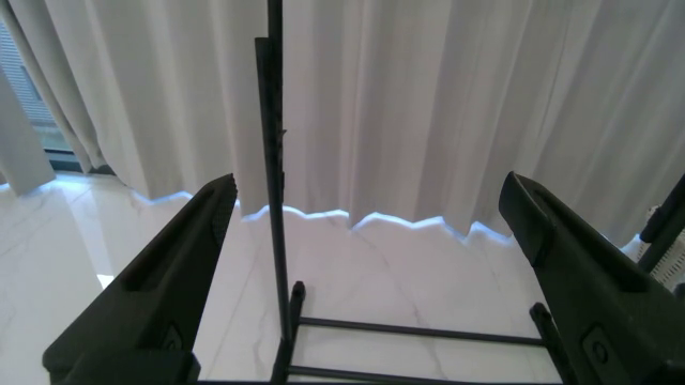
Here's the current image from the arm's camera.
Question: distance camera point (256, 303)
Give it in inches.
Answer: 40.0in

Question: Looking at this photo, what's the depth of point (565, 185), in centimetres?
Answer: 124.8cm

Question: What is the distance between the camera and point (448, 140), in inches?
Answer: 47.2in

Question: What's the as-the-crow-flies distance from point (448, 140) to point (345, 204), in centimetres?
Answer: 44.7cm

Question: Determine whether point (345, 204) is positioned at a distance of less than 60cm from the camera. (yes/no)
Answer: no

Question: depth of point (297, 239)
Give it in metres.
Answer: 1.260m

